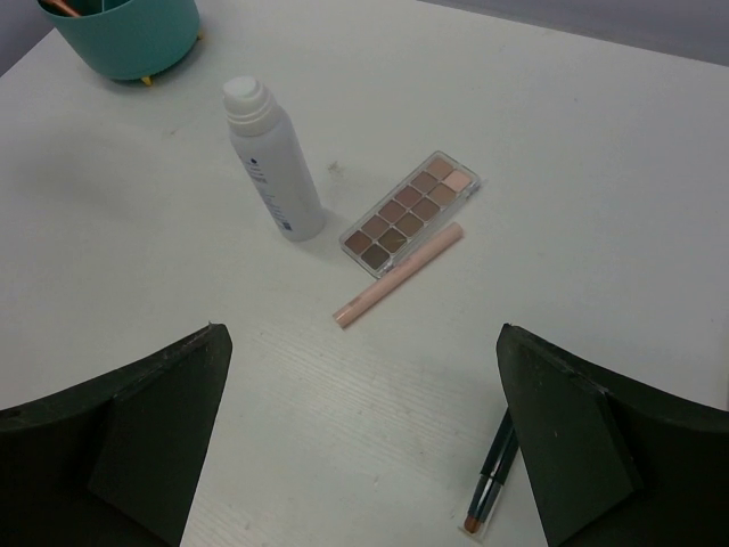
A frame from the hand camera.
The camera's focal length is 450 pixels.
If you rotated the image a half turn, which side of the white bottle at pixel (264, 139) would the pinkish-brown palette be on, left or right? left
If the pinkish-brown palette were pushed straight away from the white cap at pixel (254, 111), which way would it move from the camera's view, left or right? right
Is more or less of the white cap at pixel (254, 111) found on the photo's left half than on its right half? more
